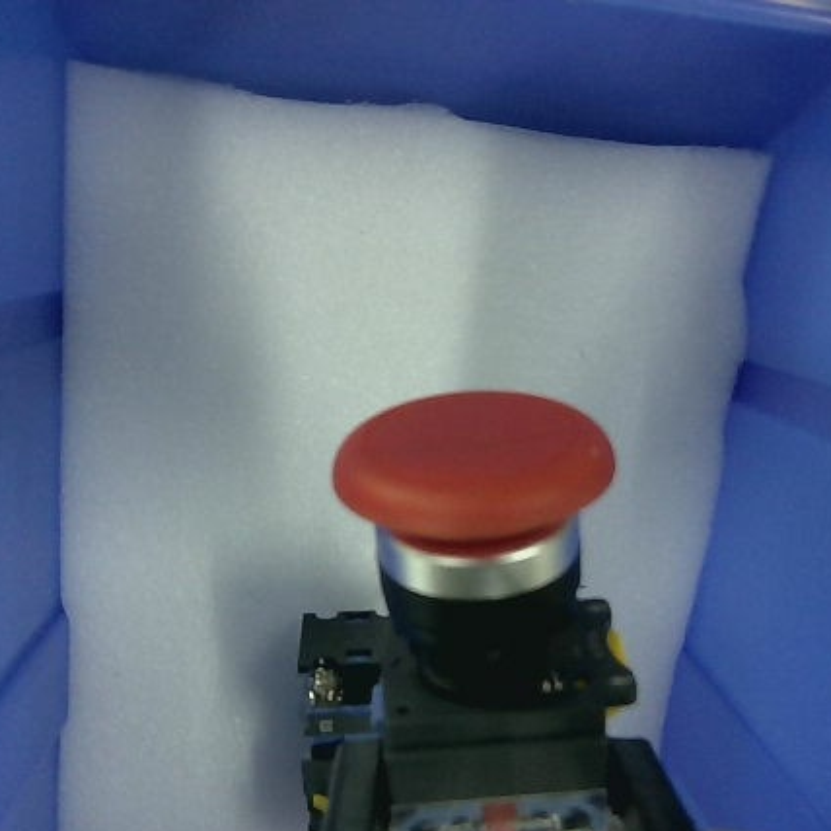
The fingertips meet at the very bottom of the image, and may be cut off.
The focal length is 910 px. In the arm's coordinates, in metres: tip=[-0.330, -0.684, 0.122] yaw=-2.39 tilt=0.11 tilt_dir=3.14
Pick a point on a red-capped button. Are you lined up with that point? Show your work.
Red-capped button: at (471, 487)
Where the gripper would land: (492, 792)
Error right in the picture ≈ -0.005 m
Error up in the picture ≈ 0.059 m
Picture right, in the arm's axes = (cos(yaw), sin(yaw)) = (cos(-2.39), sin(-2.39)) = (-0.731, -0.683)
Picture up, in the arm's axes = (-sin(yaw), cos(yaw)) = (0.683, -0.731)
Move = error right × picture right + error up × picture up = -0.005 × (-0.731, -0.683) + 0.059 × (0.683, -0.731) = (0.044, -0.040) m
New position = tip + move = (-0.330, -0.684) + (0.044, -0.040) = (-0.286, -0.724) m
Distance to move = √(0.044² + (-0.040)²) = 0.059 m
Lined up (within 0.02 m)? 0.059 ≥ 0.02, so no
